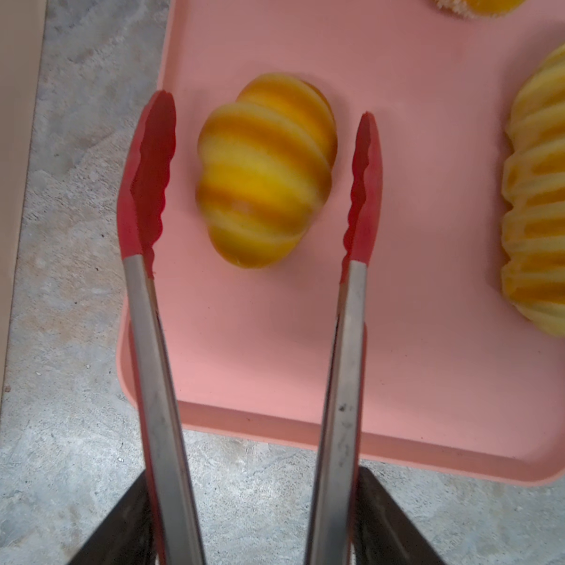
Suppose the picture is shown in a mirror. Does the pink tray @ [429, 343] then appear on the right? no
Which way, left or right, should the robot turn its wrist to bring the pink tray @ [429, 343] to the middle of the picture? right
